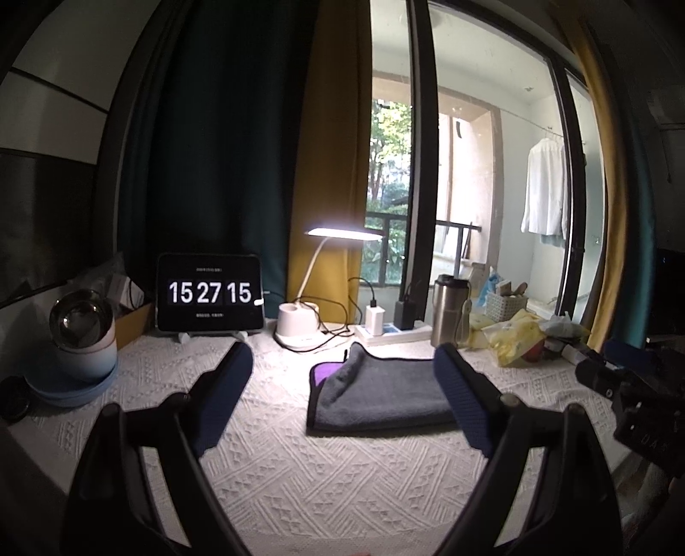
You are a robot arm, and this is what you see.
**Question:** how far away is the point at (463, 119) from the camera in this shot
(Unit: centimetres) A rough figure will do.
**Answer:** 220 centimetres

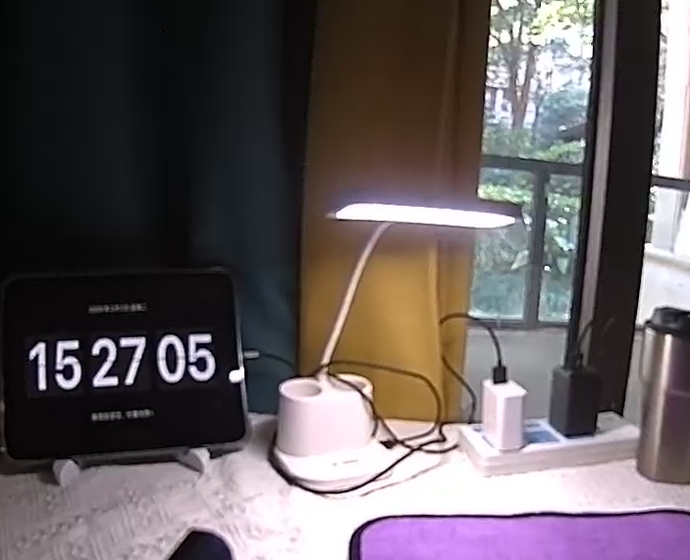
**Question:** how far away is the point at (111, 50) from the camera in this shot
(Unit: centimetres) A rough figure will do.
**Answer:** 55 centimetres

